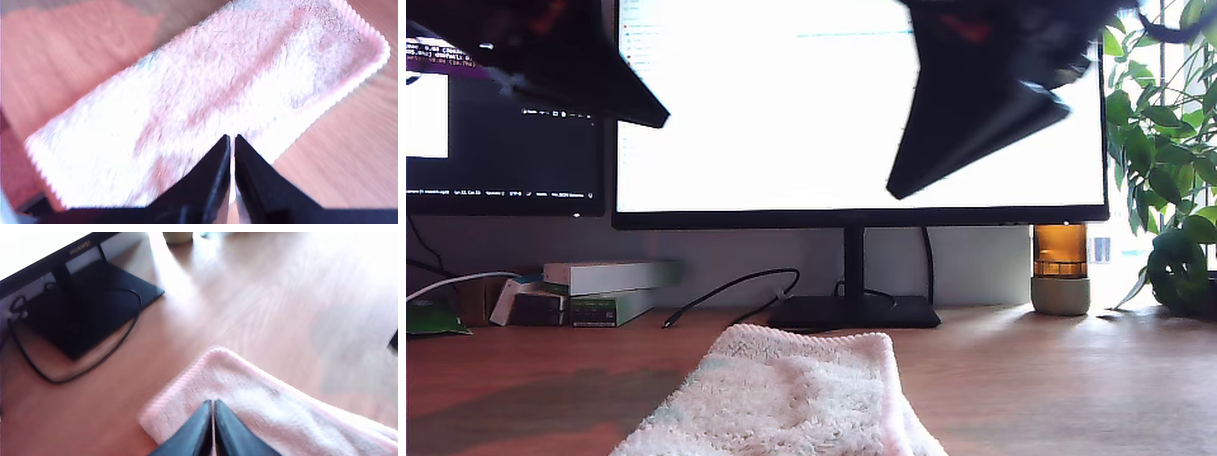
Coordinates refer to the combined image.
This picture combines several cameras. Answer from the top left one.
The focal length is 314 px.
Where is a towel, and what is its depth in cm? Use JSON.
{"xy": [230, 77], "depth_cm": 26.5}
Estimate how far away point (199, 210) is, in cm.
6.9
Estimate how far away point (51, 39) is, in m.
0.296
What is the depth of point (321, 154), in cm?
24.8
